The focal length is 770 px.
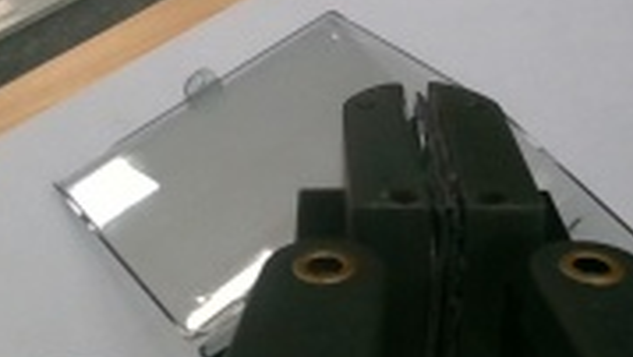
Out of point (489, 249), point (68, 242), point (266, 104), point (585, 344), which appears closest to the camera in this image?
point (585, 344)

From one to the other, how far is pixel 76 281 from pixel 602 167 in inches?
10.90

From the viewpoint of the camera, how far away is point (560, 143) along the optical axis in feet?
1.361

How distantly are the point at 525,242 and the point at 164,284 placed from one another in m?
0.263

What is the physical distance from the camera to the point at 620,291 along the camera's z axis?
0.073m

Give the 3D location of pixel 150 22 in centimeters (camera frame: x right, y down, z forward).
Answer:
(-9.8, -9.3, 46.2)

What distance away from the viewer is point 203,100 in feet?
1.348

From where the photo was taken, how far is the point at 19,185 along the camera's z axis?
38.8 centimetres

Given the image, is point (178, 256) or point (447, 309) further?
point (178, 256)

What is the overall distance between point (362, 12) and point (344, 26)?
25mm

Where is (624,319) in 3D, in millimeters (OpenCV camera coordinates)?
(28, 13, 69)

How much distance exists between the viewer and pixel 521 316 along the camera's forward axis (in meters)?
0.079

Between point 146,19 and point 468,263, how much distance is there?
409mm

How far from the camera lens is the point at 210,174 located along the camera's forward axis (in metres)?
0.377

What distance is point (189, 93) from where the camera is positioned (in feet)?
1.347

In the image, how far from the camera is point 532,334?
0.076 meters

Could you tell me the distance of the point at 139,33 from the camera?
45.6 cm

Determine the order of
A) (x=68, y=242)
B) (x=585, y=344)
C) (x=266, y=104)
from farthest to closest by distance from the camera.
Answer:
1. (x=266, y=104)
2. (x=68, y=242)
3. (x=585, y=344)

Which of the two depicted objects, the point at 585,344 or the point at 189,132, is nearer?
the point at 585,344

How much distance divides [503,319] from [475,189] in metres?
0.015

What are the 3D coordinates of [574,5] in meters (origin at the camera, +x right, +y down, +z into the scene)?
(0.161, -0.108, 0.464)

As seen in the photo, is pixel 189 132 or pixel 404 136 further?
pixel 189 132
